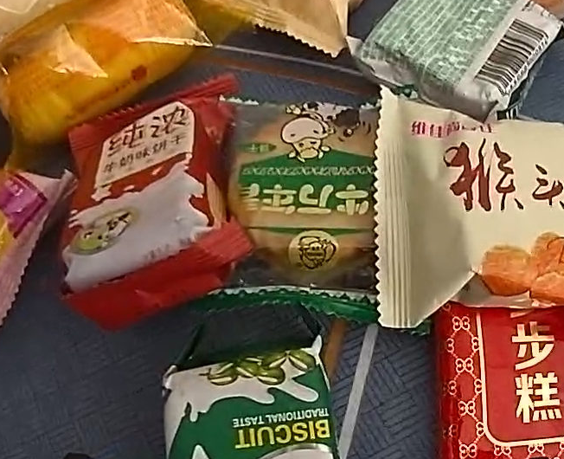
1. Guess how far the spot at (x=348, y=54) is from the lens. In mm, please. A rough figure will do. Say it as you would aloud.
one hundred ninety millimetres
2. As seen in the photo, which lies farther from the camera: the spot at (x=208, y=64) or the spot at (x=207, y=257)?
the spot at (x=208, y=64)
3. Depth estimate for the spot at (x=127, y=129), please. In mm, please. A rough figure will do. Say it as you would aloud.
one hundred sixty-five millimetres
4. Quick one: the spot at (x=51, y=365) or the spot at (x=405, y=192), which is farther out from the camera?
the spot at (x=51, y=365)
